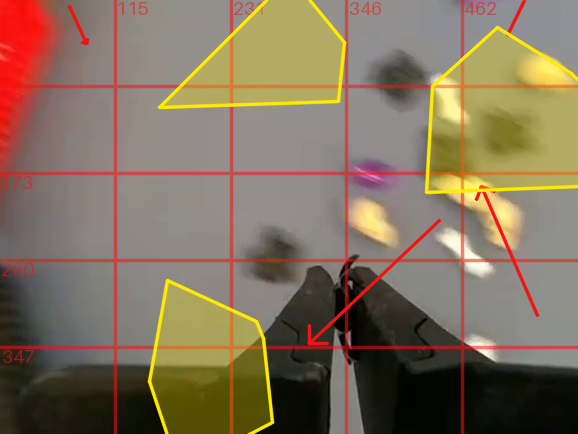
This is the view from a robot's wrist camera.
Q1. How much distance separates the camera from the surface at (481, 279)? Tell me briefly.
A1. Depth: 20 centimetres.

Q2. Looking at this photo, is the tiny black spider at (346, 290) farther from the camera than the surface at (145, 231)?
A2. No.

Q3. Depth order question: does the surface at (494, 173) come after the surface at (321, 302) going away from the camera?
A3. Yes.

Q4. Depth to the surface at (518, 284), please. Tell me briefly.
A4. Looks like 20 centimetres.

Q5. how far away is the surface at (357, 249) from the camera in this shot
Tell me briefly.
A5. I'd say 21 centimetres.

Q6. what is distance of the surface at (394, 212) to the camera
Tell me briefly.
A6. It's about 21 centimetres away.

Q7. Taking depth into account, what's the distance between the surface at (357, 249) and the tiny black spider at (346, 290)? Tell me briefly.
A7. They're about 12 centimetres apart.

